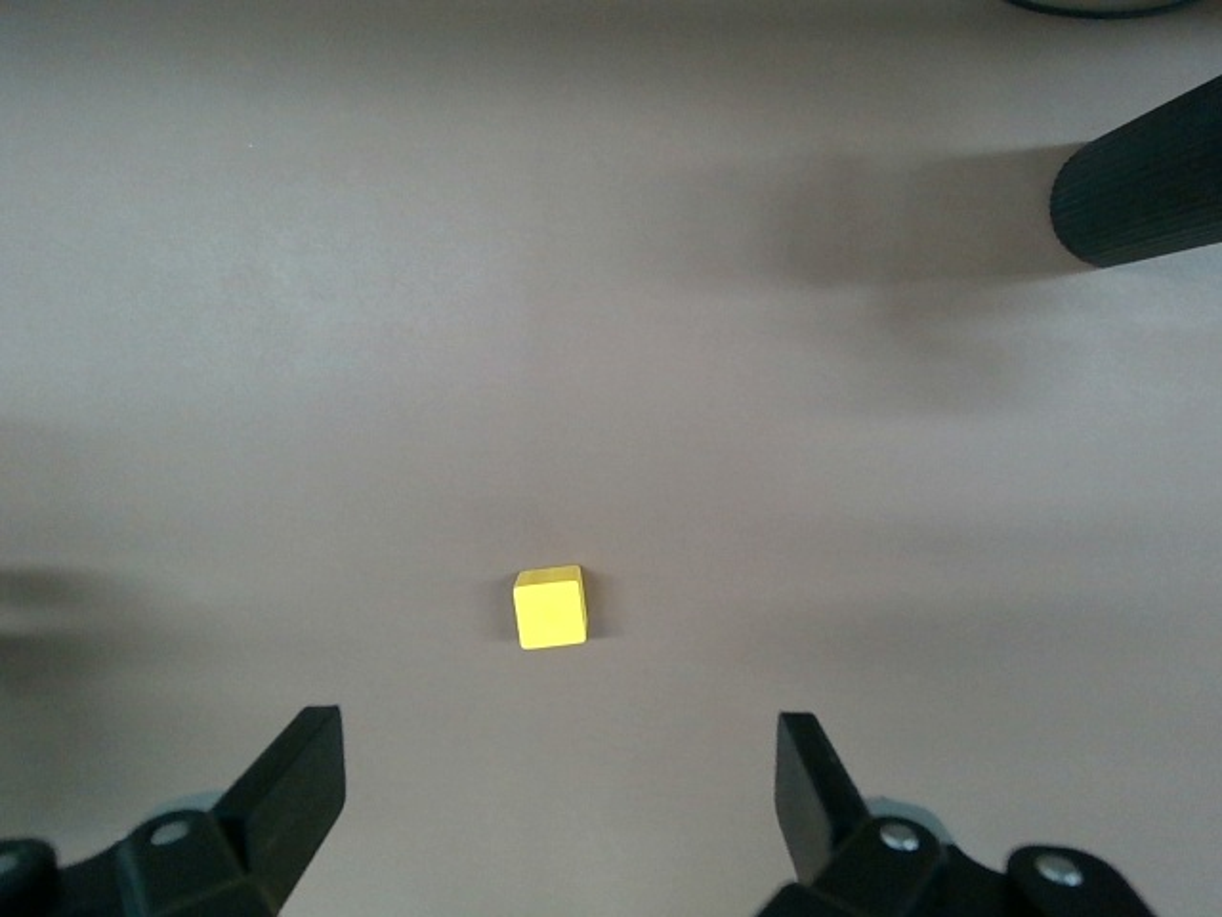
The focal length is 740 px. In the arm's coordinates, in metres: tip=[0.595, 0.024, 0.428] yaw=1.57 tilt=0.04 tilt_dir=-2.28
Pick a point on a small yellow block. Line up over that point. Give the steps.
Small yellow block: pixel (548, 597)
Where the gripper would land: (614, 488)
Gap right in the image ~ -0.049 m
Gap up in the image ~ -0.075 m
Image right, in the arm's axes = (cos(yaw), sin(yaw)) = (cos(1.57), sin(1.57)) = (0.001, 1.000)
Image up, in the arm's axes = (-sin(yaw), cos(yaw)) = (-1.000, 0.001)
Move = gap right * image right + gap up * image up = -0.049 * (0.001, 1.000) + (-0.075) * (-1.000, 0.001) = (0.075, -0.049) m
Target = tip + move = (0.595, 0.024) + (0.075, -0.049) = (0.670, -0.025) m
Distance to move = sqrt(0.075**2 + (-0.049)**2) = 0.090 m
Already lined up (within 0.02 m)? 0.090 >= 0.02, so no
